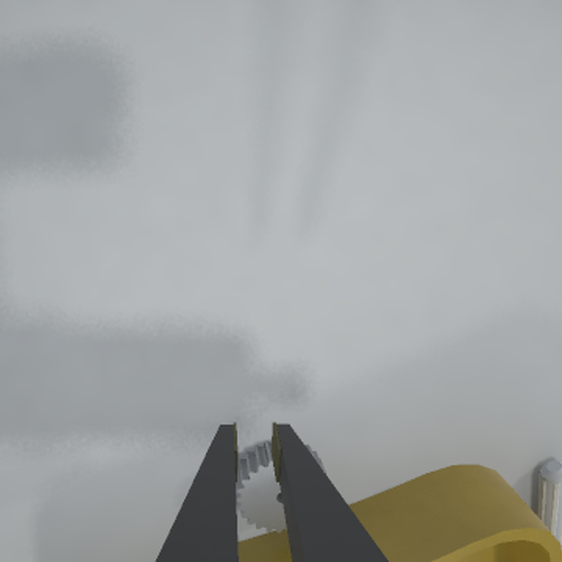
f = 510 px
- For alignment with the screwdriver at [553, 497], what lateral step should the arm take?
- Right 0.150 m
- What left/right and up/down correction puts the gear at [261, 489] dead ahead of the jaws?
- Right 0.005 m, then down 0.037 m
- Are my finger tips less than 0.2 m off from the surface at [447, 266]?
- Yes
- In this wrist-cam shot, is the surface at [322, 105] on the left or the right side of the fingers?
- Right
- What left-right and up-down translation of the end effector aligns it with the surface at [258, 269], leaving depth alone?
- Right 0.003 m, then up 0.045 m
